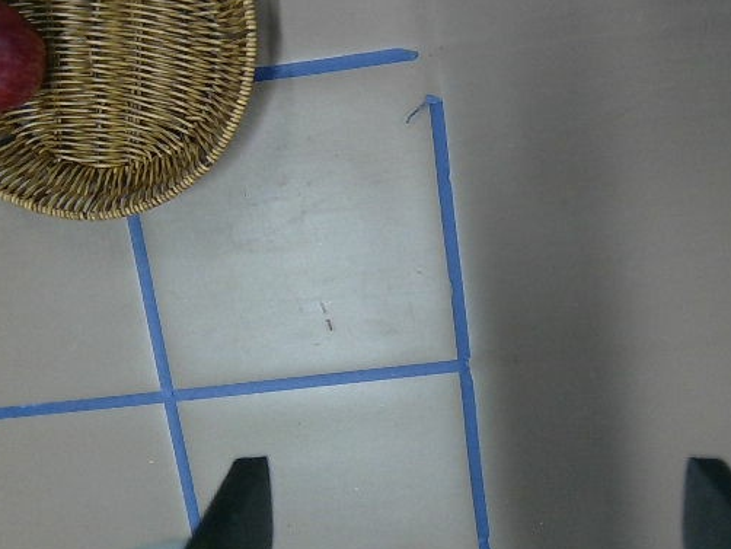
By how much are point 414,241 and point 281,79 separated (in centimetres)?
14.7

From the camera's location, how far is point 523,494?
532 mm

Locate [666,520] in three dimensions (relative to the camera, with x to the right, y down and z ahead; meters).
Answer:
(0.237, 0.195, 0.526)

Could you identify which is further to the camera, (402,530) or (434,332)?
(402,530)

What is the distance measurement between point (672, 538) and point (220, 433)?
366 mm

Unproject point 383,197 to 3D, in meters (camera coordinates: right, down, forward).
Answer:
(0.013, -0.056, 0.489)

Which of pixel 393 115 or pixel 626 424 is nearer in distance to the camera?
pixel 393 115

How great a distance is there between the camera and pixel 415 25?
459 millimetres

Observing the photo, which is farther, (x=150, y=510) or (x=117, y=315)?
(x=150, y=510)

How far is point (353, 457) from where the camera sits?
53.8 centimetres

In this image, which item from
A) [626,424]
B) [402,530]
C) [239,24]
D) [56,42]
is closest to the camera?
[239,24]

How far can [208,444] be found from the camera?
549 millimetres

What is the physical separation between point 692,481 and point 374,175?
1.231 ft

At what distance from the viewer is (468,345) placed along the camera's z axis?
0.506 metres

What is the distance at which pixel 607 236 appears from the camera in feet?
1.572

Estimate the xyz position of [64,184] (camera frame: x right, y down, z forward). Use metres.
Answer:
(-0.210, -0.063, 0.490)

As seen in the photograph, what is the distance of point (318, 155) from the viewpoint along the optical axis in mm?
487

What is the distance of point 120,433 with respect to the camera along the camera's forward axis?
55.6 cm

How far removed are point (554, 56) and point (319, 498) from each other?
379 mm

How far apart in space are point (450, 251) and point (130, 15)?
274 mm

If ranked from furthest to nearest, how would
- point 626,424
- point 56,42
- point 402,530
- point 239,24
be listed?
1. point 402,530
2. point 626,424
3. point 56,42
4. point 239,24

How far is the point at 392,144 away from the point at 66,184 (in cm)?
23.0

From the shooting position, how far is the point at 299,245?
50.3 cm
